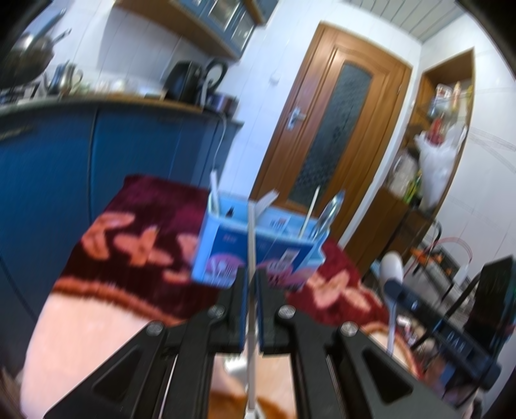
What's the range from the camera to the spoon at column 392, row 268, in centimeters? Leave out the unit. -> 16
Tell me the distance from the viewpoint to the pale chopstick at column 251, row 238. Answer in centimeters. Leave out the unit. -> 15
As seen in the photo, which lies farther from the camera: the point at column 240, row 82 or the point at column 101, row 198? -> point at column 240, row 82
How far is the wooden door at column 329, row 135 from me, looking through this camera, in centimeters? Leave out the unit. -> 135
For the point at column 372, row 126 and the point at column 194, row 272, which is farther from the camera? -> point at column 372, row 126
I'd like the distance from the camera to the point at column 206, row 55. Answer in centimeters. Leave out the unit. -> 123
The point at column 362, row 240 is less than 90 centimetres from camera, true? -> no
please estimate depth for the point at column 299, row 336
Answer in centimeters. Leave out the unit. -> 6
